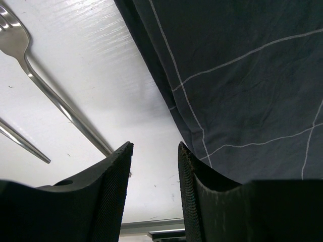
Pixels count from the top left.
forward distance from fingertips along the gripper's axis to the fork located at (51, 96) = 37 mm
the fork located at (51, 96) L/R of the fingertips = Left
